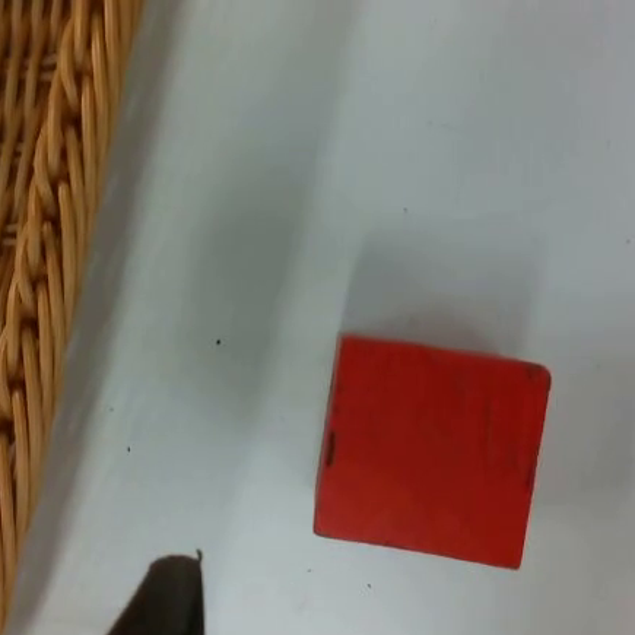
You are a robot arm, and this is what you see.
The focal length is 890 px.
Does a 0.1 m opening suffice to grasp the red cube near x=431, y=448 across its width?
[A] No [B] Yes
[B] Yes
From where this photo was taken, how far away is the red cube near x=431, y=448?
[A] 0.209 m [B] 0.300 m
[A] 0.209 m
